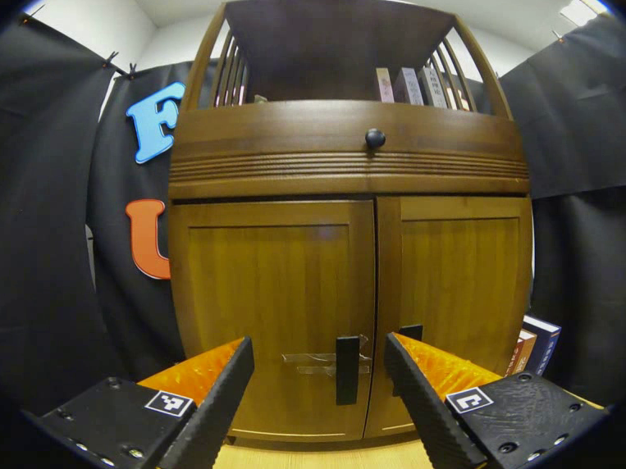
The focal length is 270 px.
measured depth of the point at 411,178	30 cm
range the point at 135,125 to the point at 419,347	105 cm
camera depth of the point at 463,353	32 cm
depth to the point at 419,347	12 cm
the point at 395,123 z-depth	30 cm
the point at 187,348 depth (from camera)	32 cm
